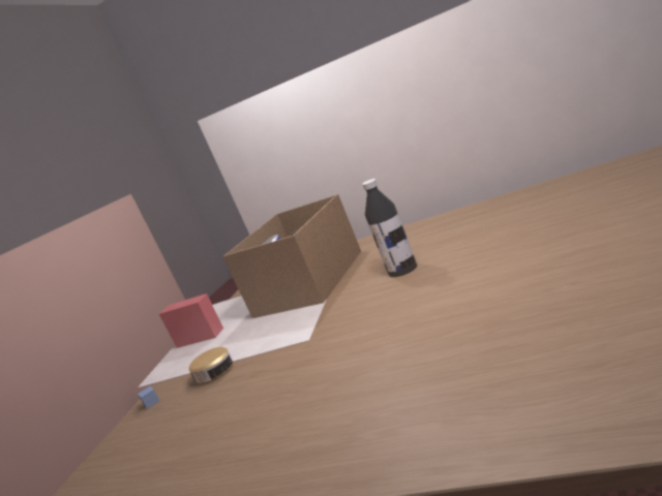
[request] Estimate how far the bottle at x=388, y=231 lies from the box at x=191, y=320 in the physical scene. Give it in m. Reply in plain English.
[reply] About 0.51 m.
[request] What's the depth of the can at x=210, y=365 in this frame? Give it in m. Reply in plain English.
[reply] It's roughly 1.05 m from the lens.
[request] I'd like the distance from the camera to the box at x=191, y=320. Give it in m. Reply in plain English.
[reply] Looks like 1.28 m.
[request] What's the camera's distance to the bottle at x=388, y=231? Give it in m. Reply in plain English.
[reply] Maybe 1.16 m.
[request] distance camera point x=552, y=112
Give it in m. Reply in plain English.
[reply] It's roughly 1.44 m from the lens.
